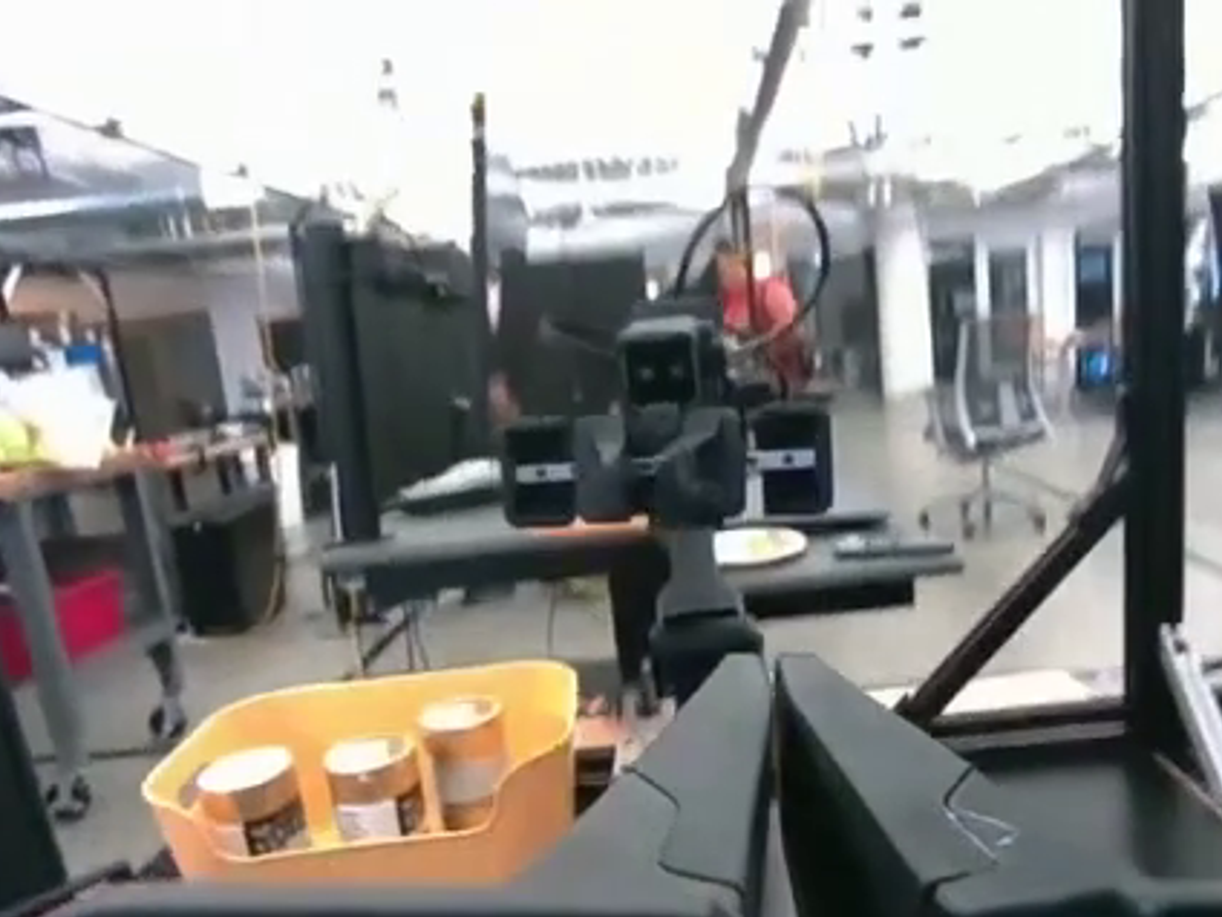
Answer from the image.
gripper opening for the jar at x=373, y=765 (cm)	5.5
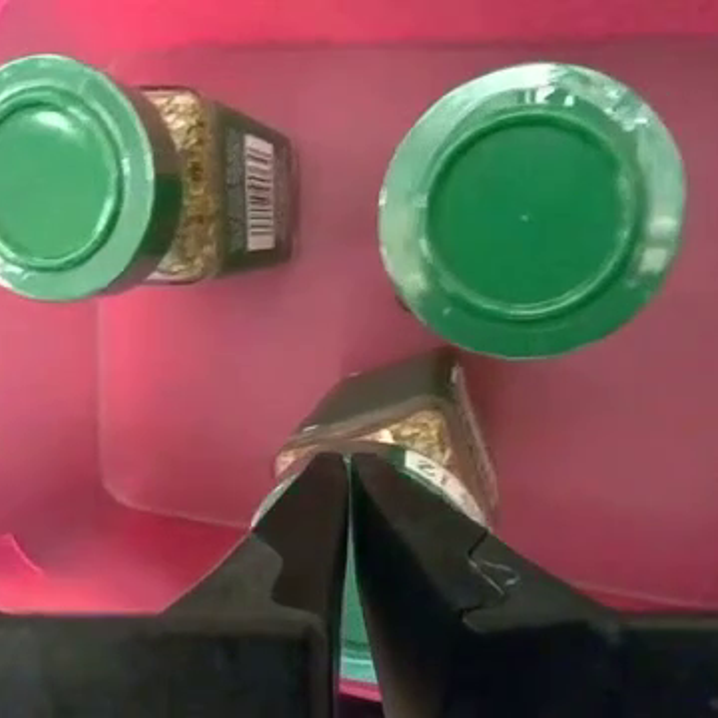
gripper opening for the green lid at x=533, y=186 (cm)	4.4
